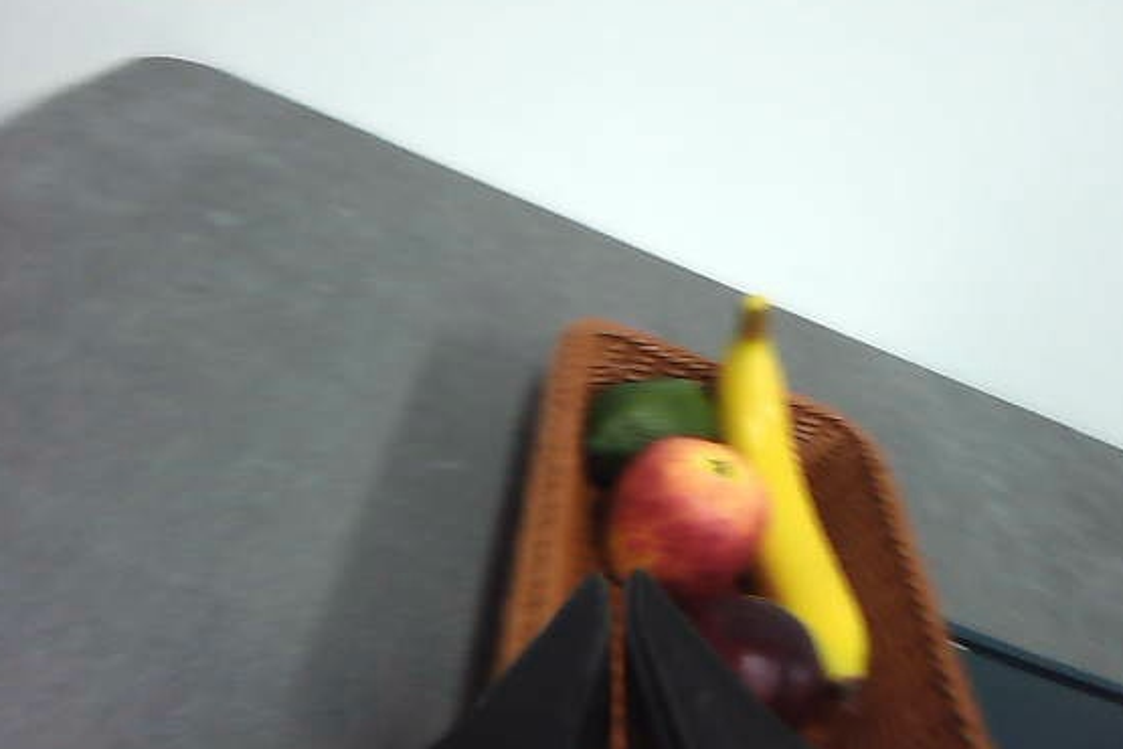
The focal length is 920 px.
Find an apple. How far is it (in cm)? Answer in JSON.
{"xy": [688, 511], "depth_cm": 38.0}
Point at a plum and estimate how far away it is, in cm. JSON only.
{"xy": [765, 652], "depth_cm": 33.2}
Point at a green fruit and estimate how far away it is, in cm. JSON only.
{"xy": [650, 418], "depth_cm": 44.3}
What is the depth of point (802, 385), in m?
0.696
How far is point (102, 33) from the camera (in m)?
0.682
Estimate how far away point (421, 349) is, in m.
0.516
